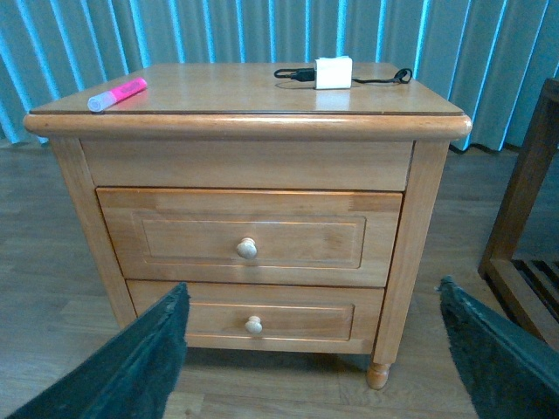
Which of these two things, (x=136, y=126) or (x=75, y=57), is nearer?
(x=136, y=126)

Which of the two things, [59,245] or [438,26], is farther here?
[438,26]

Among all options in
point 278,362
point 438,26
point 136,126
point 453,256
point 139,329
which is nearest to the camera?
point 139,329

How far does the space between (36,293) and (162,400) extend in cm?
95.3

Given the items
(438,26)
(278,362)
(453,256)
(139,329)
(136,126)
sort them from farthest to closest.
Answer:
1. (438,26)
2. (453,256)
3. (278,362)
4. (136,126)
5. (139,329)

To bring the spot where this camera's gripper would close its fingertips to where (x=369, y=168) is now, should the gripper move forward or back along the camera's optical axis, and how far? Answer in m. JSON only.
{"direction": "forward", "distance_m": 0.282}

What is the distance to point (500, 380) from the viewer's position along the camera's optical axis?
7.7cm

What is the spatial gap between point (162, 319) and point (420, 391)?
0.662 m

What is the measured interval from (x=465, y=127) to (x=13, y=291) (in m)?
1.023

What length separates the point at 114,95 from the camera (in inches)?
15.71

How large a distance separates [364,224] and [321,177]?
0.271ft

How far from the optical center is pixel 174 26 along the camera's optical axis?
1.368 meters

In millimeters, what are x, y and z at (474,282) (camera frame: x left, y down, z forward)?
(-477, 169, 847)

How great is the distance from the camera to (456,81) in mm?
1504

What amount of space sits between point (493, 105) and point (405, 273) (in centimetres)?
143.3

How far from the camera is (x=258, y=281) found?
48.1 cm

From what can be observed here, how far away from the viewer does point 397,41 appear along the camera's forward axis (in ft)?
4.575

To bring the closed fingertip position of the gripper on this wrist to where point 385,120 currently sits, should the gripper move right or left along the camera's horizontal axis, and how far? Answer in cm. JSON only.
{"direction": "right", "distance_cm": 9.8}

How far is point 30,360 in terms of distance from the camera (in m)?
0.680

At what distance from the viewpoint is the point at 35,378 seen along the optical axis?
0.645 metres

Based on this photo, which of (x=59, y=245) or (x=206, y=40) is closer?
(x=59, y=245)

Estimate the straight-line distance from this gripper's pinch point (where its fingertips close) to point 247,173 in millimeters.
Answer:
306

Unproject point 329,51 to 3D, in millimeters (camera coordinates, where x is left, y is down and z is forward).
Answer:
(-201, -665, 1413)

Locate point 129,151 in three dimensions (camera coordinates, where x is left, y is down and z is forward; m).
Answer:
(0.170, -0.070, 0.391)

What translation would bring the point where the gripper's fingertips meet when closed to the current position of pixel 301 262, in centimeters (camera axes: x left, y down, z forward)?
(-2.0, 4.2, 35.8)

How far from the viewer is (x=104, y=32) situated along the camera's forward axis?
137.3cm

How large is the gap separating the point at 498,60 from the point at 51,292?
1794 millimetres
